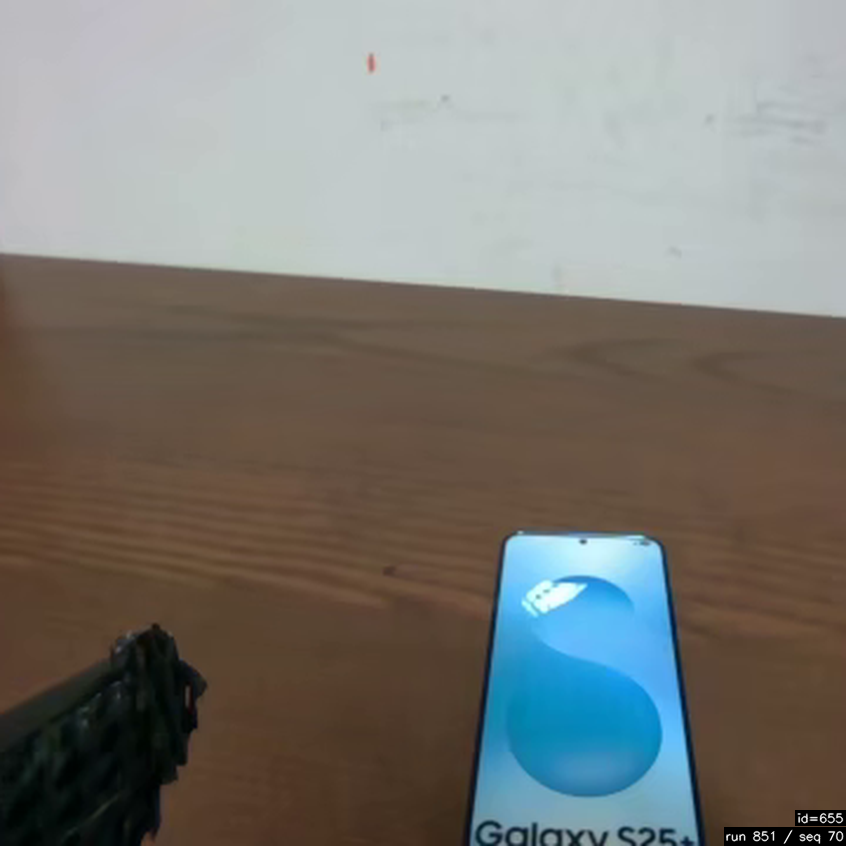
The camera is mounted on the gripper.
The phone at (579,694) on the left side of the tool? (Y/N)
N

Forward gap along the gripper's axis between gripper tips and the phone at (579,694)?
about 13.7 cm

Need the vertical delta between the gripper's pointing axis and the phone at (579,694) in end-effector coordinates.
14.0 cm down

